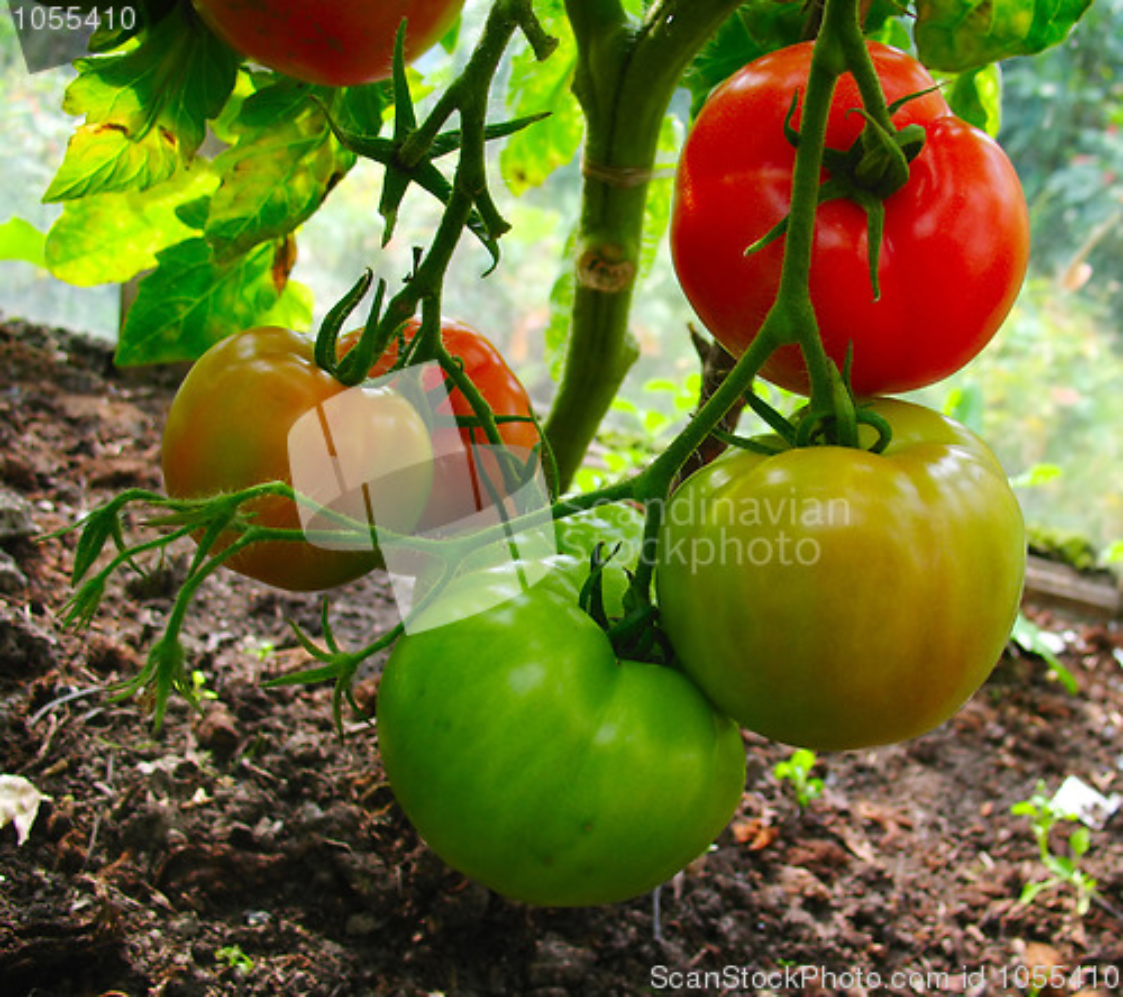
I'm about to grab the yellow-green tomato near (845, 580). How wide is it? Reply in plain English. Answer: Maybe 2.9 inches.
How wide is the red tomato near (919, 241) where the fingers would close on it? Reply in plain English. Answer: About 3.1 inches.
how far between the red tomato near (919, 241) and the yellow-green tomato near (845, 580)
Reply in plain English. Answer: They're about 3.5 inches apart.
